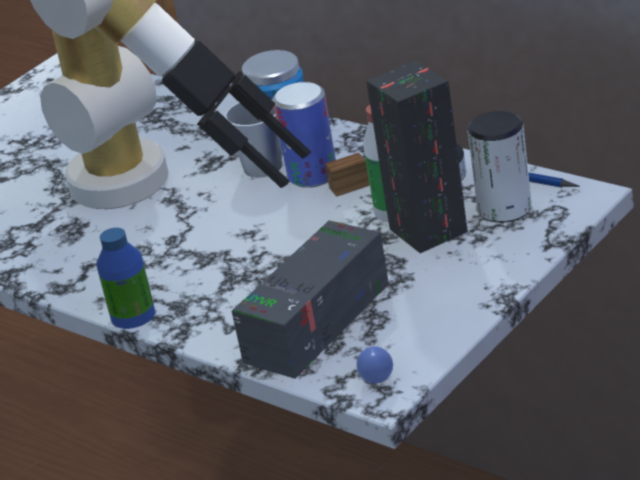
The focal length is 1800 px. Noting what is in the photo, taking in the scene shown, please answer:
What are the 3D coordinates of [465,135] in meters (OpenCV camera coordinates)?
(0.219, -0.157, 2.704)

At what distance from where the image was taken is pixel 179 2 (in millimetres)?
2948

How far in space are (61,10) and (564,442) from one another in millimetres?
1282

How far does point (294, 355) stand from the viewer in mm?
1959

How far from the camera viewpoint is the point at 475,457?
3094 millimetres

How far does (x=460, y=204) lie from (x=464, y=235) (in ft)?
0.14

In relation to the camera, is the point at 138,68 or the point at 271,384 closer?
the point at 271,384

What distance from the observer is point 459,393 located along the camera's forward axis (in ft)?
9.94

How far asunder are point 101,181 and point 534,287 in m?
0.61

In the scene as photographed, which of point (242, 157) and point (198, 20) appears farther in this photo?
point (198, 20)

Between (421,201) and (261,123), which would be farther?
(261,123)

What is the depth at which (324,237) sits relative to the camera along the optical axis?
2.06 m

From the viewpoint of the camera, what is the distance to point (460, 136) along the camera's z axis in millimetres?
2711

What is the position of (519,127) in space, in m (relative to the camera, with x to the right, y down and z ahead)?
(0.234, -0.132, 2.114)

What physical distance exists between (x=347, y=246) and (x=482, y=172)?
0.677ft

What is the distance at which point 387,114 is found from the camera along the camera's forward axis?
81.34 inches

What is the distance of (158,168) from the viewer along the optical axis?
2.35 m
